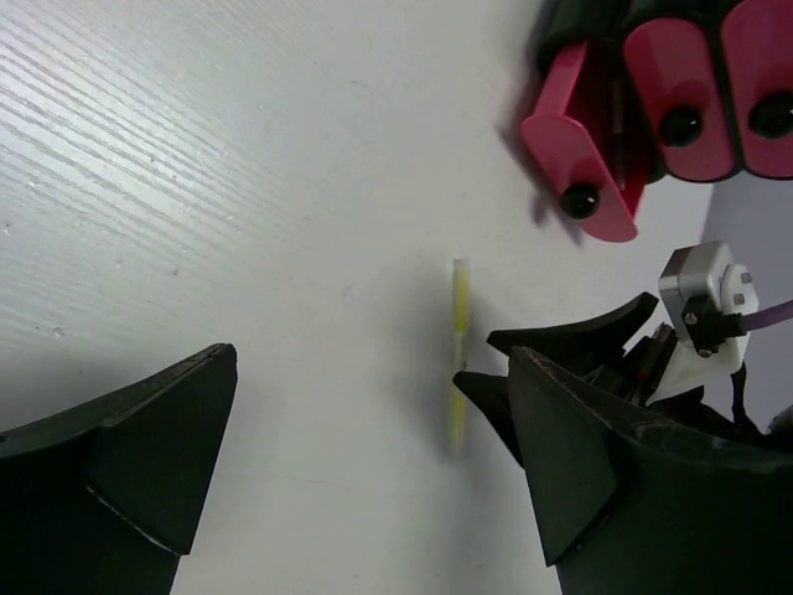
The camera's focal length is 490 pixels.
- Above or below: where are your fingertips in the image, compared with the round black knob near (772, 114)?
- In the image, the fingertips are below the round black knob near (772, 114).
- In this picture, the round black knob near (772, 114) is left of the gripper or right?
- Hmm, right.
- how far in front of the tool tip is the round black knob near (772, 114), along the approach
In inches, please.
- Close to 8.8 in.
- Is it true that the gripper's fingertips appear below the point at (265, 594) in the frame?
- No.
